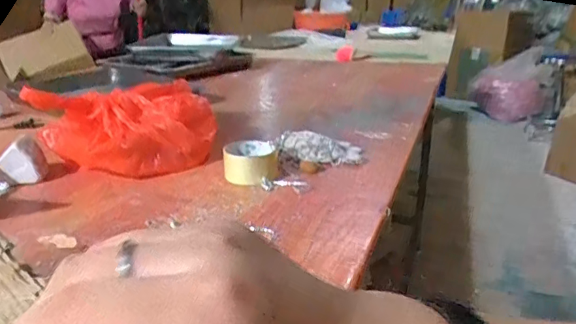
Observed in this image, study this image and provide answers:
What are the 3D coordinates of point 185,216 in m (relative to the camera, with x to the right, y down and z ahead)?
(-0.133, 0.071, 0.611)

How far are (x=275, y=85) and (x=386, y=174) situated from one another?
69.7cm

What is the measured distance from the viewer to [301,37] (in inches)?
112.64

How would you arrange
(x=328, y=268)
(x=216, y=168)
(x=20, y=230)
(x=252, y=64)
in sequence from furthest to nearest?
(x=252, y=64) → (x=216, y=168) → (x=20, y=230) → (x=328, y=268)

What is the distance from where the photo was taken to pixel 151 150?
2.385 feet

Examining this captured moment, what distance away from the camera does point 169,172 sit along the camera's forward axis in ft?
2.407

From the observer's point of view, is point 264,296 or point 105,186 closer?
point 264,296

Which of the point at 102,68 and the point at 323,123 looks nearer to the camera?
the point at 323,123

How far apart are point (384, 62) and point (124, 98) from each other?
1493 millimetres

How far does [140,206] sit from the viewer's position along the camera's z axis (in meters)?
0.645

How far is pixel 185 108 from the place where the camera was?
0.782 metres

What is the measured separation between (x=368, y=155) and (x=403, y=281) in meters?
1.174

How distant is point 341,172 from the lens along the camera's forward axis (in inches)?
29.32

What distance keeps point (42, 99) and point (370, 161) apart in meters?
0.525

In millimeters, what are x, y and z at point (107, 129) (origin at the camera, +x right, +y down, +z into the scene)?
(-285, -51, 746)

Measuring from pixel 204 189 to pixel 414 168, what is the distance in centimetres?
168.9

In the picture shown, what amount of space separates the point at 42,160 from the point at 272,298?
0.692m

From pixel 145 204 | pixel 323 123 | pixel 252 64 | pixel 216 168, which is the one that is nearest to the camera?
pixel 145 204

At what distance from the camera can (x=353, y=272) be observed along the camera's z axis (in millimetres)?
485

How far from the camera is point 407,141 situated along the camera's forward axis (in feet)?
3.074

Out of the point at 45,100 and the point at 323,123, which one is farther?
the point at 323,123

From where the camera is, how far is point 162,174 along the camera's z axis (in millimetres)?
731

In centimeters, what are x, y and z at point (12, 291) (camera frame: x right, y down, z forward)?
(-25.6, 12.1, 44.0)
